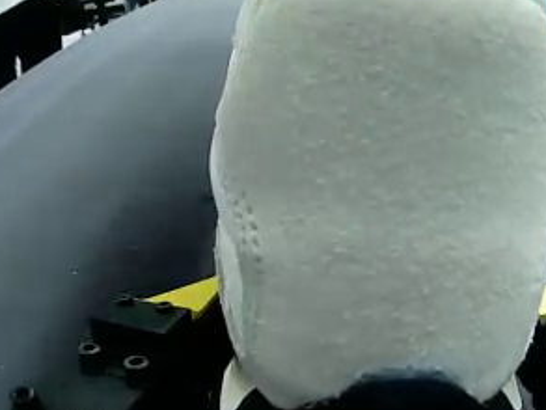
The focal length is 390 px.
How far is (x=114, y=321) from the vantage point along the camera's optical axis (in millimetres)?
81

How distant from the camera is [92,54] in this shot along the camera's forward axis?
45.1 centimetres

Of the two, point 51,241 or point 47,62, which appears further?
point 47,62

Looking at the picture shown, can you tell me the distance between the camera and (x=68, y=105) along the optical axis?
0.323 m

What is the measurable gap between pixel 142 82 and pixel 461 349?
1.150 feet

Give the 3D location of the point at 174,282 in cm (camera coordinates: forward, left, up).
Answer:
(15.8, 4.2, -3.3)

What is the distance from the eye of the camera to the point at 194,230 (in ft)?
0.598

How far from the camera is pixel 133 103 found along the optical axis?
0.305 metres

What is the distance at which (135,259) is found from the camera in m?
0.170

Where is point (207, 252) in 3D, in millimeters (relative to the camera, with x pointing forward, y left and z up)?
(170, 29, -21)

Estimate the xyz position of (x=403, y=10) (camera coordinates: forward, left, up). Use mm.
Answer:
(46, -17, 26)

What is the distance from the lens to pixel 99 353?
0.078m

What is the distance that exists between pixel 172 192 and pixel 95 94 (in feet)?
0.646

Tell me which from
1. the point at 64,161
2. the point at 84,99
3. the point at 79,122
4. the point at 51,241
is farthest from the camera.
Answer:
the point at 84,99

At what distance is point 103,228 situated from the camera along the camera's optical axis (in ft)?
0.619

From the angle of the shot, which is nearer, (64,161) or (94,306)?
(94,306)

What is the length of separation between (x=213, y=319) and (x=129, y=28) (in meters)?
0.582

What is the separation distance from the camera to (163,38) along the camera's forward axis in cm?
47.2

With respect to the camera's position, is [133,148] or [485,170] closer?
[485,170]

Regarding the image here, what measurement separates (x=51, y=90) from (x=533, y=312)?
441 mm

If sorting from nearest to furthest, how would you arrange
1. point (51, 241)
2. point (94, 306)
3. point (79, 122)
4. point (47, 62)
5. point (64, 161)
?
point (94, 306) < point (51, 241) < point (64, 161) < point (79, 122) < point (47, 62)

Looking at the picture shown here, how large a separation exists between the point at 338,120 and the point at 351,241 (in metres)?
0.017
